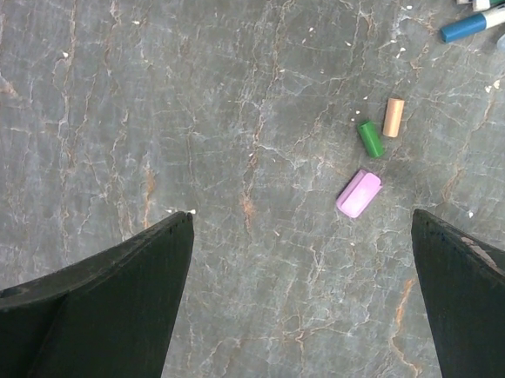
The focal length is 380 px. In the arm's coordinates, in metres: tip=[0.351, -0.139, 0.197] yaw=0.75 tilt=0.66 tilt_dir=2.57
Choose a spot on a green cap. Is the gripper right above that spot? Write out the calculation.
Green cap: at (367, 129)
Spot straight below the gripper: (343, 141)
Offset right in the picture ≈ 0.020 m
Offset up in the picture ≈ 0.011 m
Picture right, in the arm's axes = (cos(yaw), sin(yaw)) = (cos(0.75), sin(0.75)) = (0.732, 0.682)
Picture up, in the arm's axes = (-sin(yaw), cos(yaw)) = (-0.682, 0.732)
Move = offset right × picture right + offset up × picture up = 0.020 × (0.732, 0.682) + 0.011 × (-0.682, 0.732) = (0.007, 0.022) m
Goal = tip + move = (0.351, -0.139) + (0.007, 0.022) = (0.358, -0.117) m
Distance to move = √(0.007² + 0.022²) = 0.023 m
Lined up (within 0.02 m)? 0.023 ≥ 0.02, so no
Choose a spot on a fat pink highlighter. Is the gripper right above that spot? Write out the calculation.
Fat pink highlighter: at (365, 186)
Spot straight below the gripper: (343, 141)
Offset right in the picture ≈ 0.020 m
Offset up in the picture ≈ -0.035 m
Picture right, in the arm's axes = (cos(yaw), sin(yaw)) = (cos(0.75), sin(0.75)) = (0.732, 0.682)
Picture up, in the arm's axes = (-sin(yaw), cos(yaw)) = (-0.682, 0.732)
Move = offset right × picture right + offset up × picture up = 0.020 × (0.732, 0.682) + (-0.035) × (-0.682, 0.732) = (0.039, -0.012) m
Goal = tip + move = (0.351, -0.139) + (0.039, -0.012) = (0.390, -0.151) m
Distance to move = √(0.039² + (-0.012)²) = 0.041 m
Lined up (within 0.02 m)? 0.041 ≥ 0.02, so no
